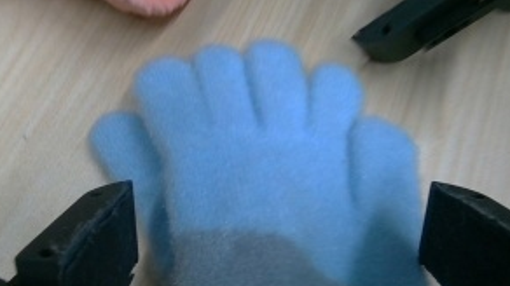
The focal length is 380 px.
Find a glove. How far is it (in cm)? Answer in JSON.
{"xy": [269, 170], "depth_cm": 9.7}
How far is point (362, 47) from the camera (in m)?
0.140
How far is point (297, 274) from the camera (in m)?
0.086
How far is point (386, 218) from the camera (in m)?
0.097
